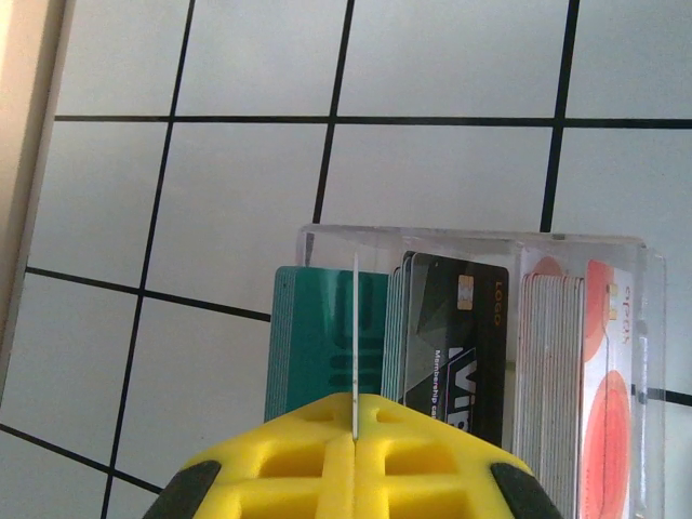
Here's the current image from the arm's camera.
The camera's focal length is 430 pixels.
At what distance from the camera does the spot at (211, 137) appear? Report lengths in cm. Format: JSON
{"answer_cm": 23.1}
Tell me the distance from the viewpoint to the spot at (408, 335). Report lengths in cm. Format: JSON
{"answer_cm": 12.0}
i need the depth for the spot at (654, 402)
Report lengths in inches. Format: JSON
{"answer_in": 6.0}
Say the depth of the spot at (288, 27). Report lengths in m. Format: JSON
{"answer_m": 0.221}
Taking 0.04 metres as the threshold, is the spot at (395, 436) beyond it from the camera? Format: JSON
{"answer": true}
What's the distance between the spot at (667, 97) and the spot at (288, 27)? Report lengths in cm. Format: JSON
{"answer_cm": 17.4}
